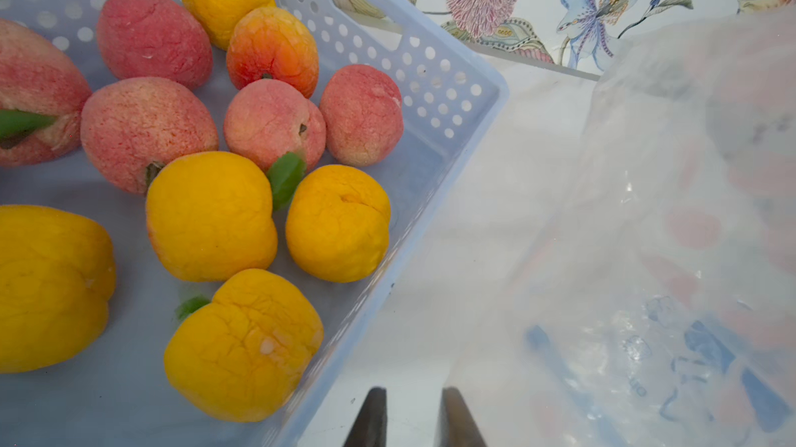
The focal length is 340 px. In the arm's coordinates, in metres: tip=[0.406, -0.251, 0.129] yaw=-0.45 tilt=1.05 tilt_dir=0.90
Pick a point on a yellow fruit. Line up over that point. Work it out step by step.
Yellow fruit: at (26, 260)
Where the gripper would land: (341, 420)
Offset right in the picture ≈ -0.134 m
Offset up in the picture ≈ 0.047 m
Picture right, in the arm's axes = (cos(yaw), sin(yaw)) = (cos(-0.45), sin(-0.45)) = (0.900, -0.435)
Picture up, in the arm's axes = (-sin(yaw), cos(yaw)) = (0.435, 0.900)
Move = offset right × picture right + offset up × picture up = -0.134 × (0.900, -0.435) + 0.047 × (0.435, 0.900) = (-0.100, 0.101) m
New position = tip + move = (0.406, -0.251) + (-0.100, 0.101) = (0.306, -0.150) m
Distance to move = √((-0.100)² + 0.101²) = 0.142 m
Lined up to begin with (within 0.02 m)? 0.142 ≥ 0.02, so no
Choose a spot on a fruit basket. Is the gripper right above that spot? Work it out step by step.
Fruit basket: at (76, 441)
Where the gripper would land: (341, 420)
Offset right in the picture ≈ -0.116 m
Offset up in the picture ≈ -0.007 m
Picture right, in the arm's axes = (cos(yaw), sin(yaw)) = (cos(-0.45), sin(-0.45)) = (0.900, -0.435)
Picture up, in the arm's axes = (-sin(yaw), cos(yaw)) = (0.435, 0.900)
Move = offset right × picture right + offset up × picture up = -0.116 × (0.900, -0.435) + (-0.007) × (0.435, 0.900) = (-0.107, 0.044) m
New position = tip + move = (0.406, -0.251) + (-0.107, 0.044) = (0.299, -0.207) m
Distance to move = √((-0.107)² + 0.044²) = 0.116 m
Lined up (within 0.02 m)? 0.116 ≥ 0.02, so no
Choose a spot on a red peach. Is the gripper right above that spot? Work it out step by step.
Red peach: at (146, 121)
Where the gripper would land: (341, 420)
Offset right in the picture ≈ -0.120 m
Offset up in the picture ≈ 0.121 m
Picture right, in the arm's axes = (cos(yaw), sin(yaw)) = (cos(-0.45), sin(-0.45)) = (0.900, -0.435)
Picture up, in the arm's axes = (-sin(yaw), cos(yaw)) = (0.435, 0.900)
Move = offset right × picture right + offset up × picture up = -0.120 × (0.900, -0.435) + 0.121 × (0.435, 0.900) = (-0.055, 0.161) m
New position = tip + move = (0.406, -0.251) + (-0.055, 0.161) = (0.351, -0.090) m
Distance to move = √((-0.055)² + 0.161²) = 0.170 m
Lined up (within 0.02 m)? 0.170 ≥ 0.02, so no
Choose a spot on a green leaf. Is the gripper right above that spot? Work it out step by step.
Green leaf: at (285, 173)
Where the gripper would land: (341, 420)
Offset right in the picture ≈ -0.052 m
Offset up in the picture ≈ 0.114 m
Picture right, in the arm's axes = (cos(yaw), sin(yaw)) = (cos(-0.45), sin(-0.45)) = (0.900, -0.435)
Picture up, in the arm's axes = (-sin(yaw), cos(yaw)) = (0.435, 0.900)
Move = offset right × picture right + offset up × picture up = -0.052 × (0.900, -0.435) + 0.114 × (0.435, 0.900) = (0.003, 0.125) m
New position = tip + move = (0.406, -0.251) + (0.003, 0.125) = (0.409, -0.126) m
Distance to move = √(0.003² + 0.125²) = 0.125 m
Lined up (within 0.02 m)? 0.125 ≥ 0.02, so no
